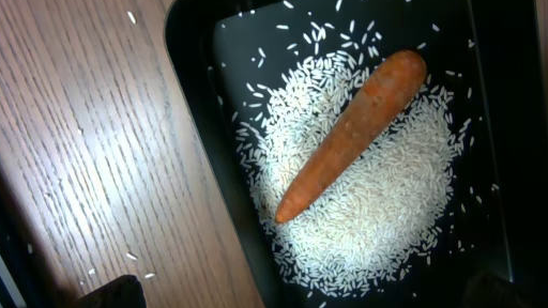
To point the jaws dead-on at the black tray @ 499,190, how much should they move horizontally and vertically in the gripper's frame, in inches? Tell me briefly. You'd move 5.5 in to the right and 2.0 in down.
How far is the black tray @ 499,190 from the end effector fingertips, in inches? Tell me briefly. Something like 8.2 in.
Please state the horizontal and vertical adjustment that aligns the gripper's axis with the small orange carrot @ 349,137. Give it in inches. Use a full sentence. The move is 1.1 in to the right and 0.0 in up.
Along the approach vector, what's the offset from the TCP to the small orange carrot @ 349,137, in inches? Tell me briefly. Roughly 4.6 in.
